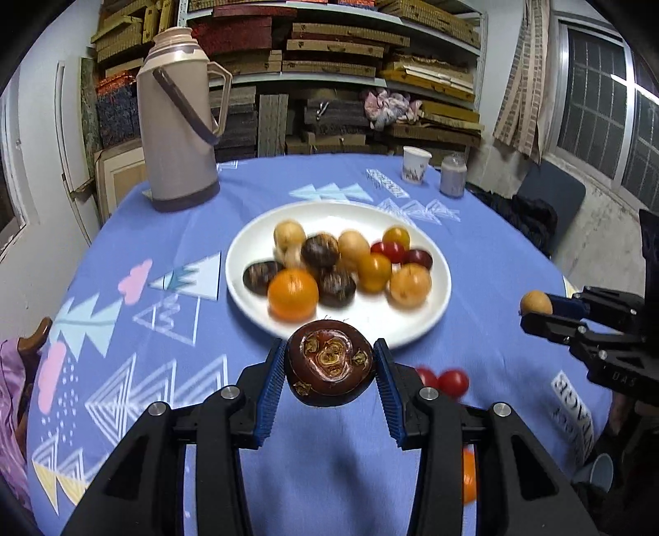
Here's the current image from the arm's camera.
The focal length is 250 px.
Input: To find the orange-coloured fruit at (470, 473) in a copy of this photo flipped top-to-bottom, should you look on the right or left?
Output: right
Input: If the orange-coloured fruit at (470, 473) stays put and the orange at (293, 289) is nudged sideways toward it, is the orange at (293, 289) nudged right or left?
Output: right
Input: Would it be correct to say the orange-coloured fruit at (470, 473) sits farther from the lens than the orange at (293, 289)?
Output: no
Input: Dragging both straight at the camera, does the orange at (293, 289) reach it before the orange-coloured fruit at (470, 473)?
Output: no
